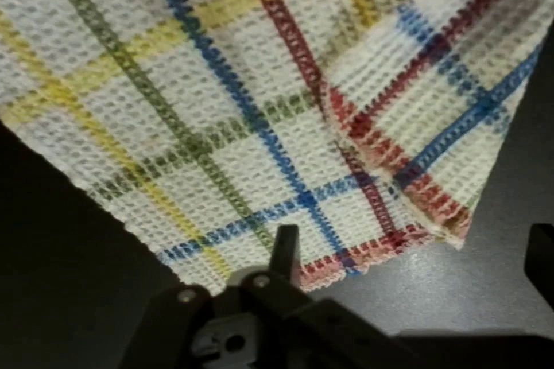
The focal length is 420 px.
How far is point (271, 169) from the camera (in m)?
0.178
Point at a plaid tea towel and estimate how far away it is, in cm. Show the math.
Location: (225, 139)
Opposite edges: (24, 143), (502, 143)
Apparent span = 502 - 24 = 478 px
Real span ≈ 18.9 cm
Depth = focal length × real span / apparent span = 420 × 18.9 / 478 = 16.6 cm
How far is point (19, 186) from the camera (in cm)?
17.5
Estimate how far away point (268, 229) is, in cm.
19.5
